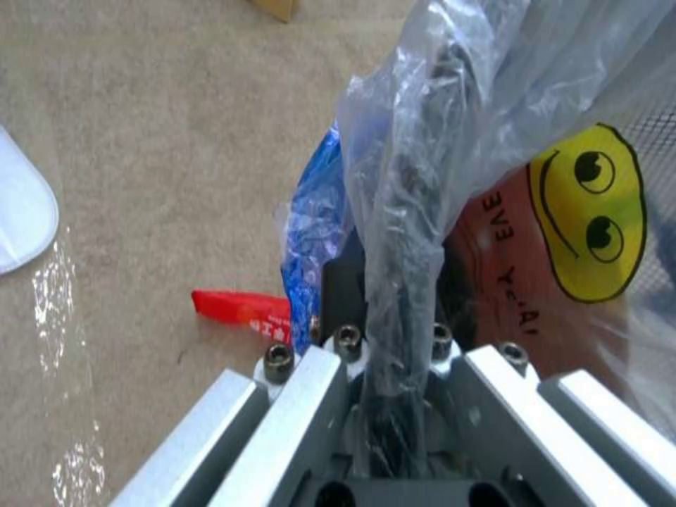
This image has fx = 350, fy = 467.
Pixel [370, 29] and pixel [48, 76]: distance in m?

0.655 m

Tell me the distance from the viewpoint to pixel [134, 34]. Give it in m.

0.606 m

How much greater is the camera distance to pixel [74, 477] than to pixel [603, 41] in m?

0.221 m

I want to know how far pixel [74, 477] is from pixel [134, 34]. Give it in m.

0.539 m

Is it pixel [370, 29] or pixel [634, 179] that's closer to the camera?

Pixel [634, 179]

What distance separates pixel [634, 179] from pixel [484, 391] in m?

0.145 m

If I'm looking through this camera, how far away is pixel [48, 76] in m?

0.516 m

